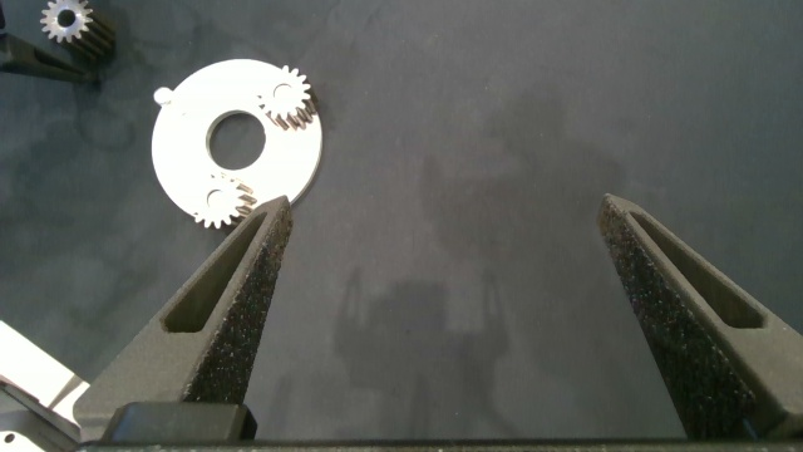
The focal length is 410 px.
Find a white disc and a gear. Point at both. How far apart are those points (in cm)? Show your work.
White disc: at (218, 93), depth ≈ 33.5 cm
Gear: at (230, 201), depth ≈ 31.5 cm
Gap across the image ≈ 9.3 cm
Depth gap = 33.5 - 31.5 = 2.0 cm
Distance = sqrt(gap across the image^2 + depth gap^2) = sqrt(9.3^2 + 2.0^2) = 9.5 cm
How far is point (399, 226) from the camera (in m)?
0.324
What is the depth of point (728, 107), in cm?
32.7
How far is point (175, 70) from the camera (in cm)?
34.6
